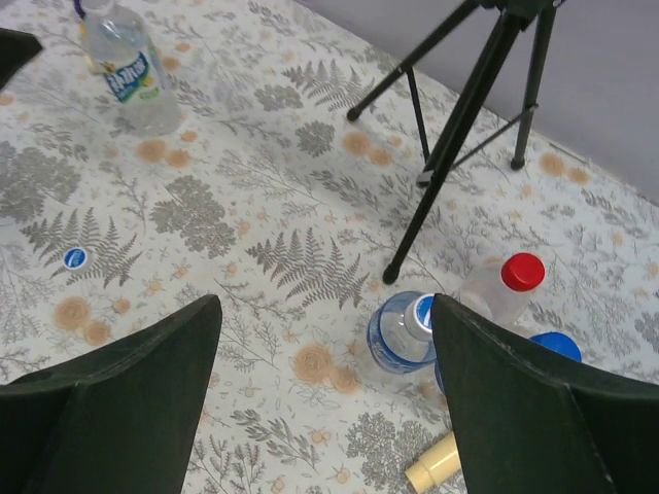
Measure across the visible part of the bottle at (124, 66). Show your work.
Physical span ≈ 6.4 cm
Edge pixels: (104, 76), (155, 53)
Apparent span = √((155 - 104)² + (76 - 53)²) = 56 px
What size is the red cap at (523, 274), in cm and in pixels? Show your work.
Physical span ≈ 3.2 cm
Edge pixels: (523, 253), (523, 291)
Apparent span = 291 - 253 = 38 px
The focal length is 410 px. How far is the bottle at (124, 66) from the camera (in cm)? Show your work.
Depth = focal length · physical span / apparent span = 410 · 6.4 / 56 = 46.9 cm
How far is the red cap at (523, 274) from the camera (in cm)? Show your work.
Depth = focal length · physical span / apparent span = 410 · 3.2 / 38 = 34.5 cm
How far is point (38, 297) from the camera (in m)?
0.48
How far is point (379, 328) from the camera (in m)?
0.33
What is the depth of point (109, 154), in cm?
55.3
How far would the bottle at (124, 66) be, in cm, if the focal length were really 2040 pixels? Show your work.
Depth = focal length · physical span / apparent span = 2040 · 6.4 / 56 = 233.1 cm
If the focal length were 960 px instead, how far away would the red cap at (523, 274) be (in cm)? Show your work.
Depth = focal length · physical span / apparent span = 960 · 3.2 / 38 = 80.8 cm
